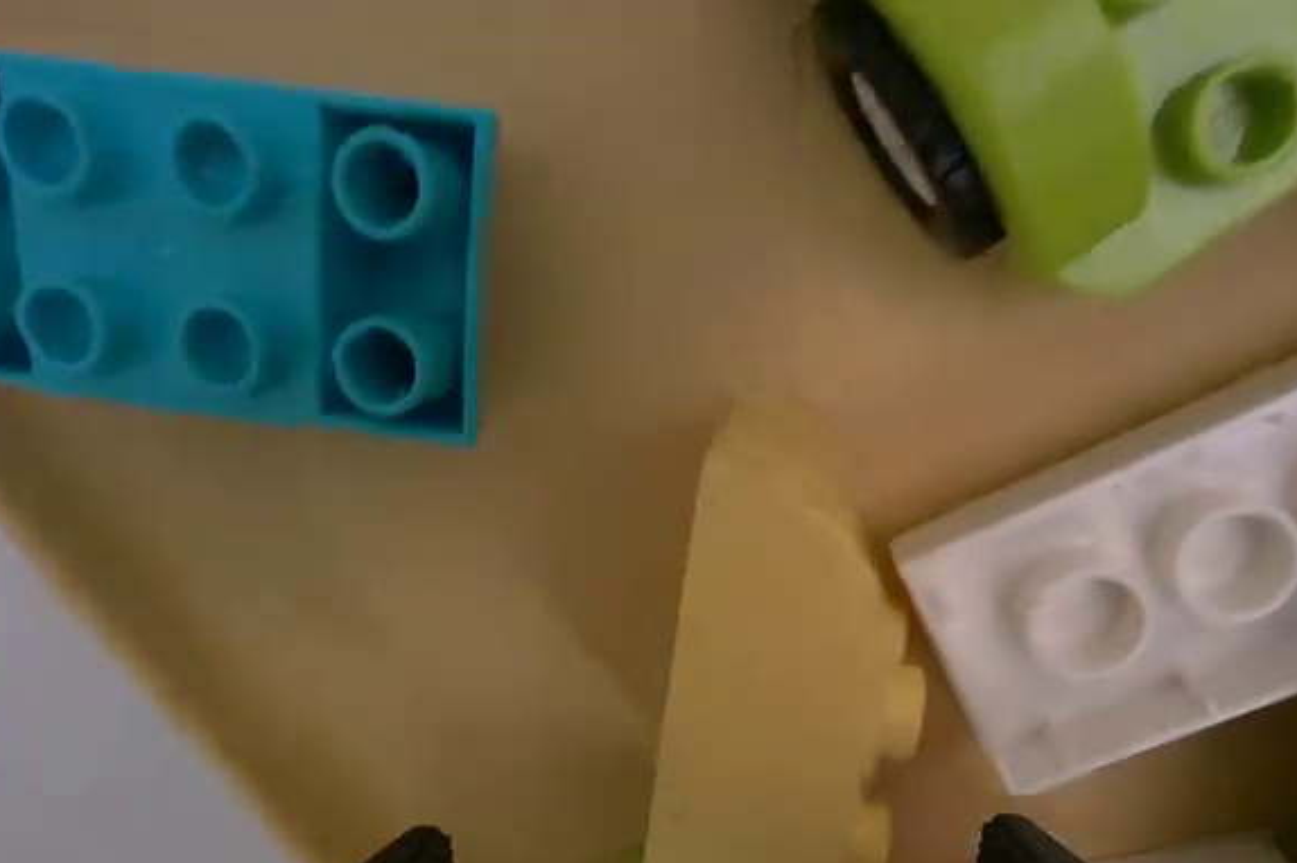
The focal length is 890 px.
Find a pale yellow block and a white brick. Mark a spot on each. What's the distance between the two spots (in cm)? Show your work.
Pale yellow block: pixel (762, 701), depth ≈ 8.4 cm
White brick: pixel (1169, 543), depth ≈ 9.4 cm
Difference across the image ≈ 4.7 cm
Depth difference = 9.4 - 8.4 = 1.0 cm
Distance = √(difference across the image² + depth difference²) = √(4.7² + 1.0²) = 4.8 cm
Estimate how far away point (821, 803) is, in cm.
8.7
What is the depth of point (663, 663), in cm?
11.7
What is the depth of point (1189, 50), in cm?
7.2
